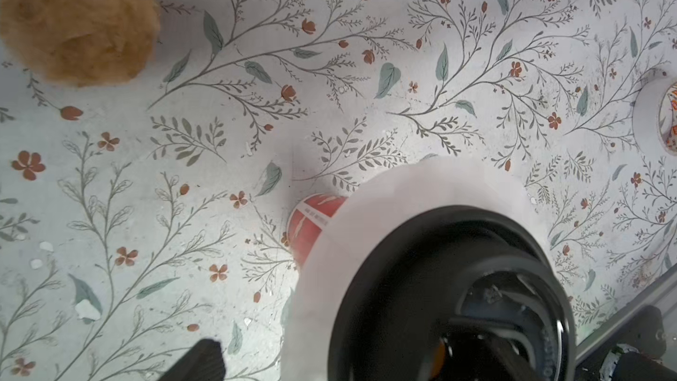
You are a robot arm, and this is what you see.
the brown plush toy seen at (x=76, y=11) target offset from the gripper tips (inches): 5 to the left / 3 up / 4 forward
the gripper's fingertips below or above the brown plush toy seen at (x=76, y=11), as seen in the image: below
